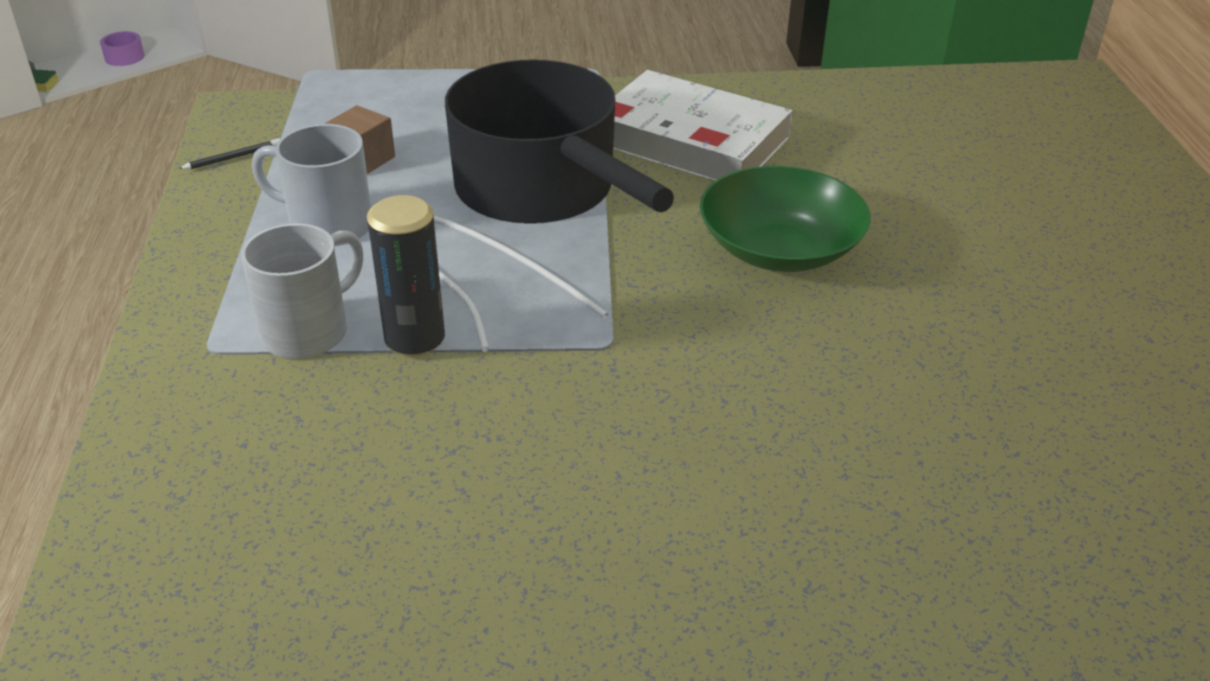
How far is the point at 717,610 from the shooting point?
82.7 cm

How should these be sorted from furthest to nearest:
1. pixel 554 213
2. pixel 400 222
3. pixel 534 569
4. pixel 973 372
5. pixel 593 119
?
1. pixel 593 119
2. pixel 554 213
3. pixel 973 372
4. pixel 400 222
5. pixel 534 569

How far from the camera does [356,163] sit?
1.124 metres

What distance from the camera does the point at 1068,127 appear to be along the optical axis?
1354mm

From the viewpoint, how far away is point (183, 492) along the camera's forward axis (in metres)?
0.908

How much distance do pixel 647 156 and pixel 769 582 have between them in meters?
0.577

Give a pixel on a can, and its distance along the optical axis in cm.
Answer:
[407,274], 97.1 cm

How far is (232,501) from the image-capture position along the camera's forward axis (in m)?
0.901

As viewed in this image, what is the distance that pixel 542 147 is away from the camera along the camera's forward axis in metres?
1.133

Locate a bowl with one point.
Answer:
(784, 217)

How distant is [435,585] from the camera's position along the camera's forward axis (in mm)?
841

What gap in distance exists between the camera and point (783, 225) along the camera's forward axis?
1188 mm

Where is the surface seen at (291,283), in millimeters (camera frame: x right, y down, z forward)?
(-255, -47, 977)

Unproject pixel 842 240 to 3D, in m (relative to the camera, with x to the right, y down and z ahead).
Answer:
(0.227, -0.096, 1.149)

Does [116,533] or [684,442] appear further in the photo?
[684,442]

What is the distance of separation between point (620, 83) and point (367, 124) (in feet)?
1.096

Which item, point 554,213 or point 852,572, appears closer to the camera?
point 852,572

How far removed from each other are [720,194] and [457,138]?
26.2cm

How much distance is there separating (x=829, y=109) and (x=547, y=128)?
1.092ft
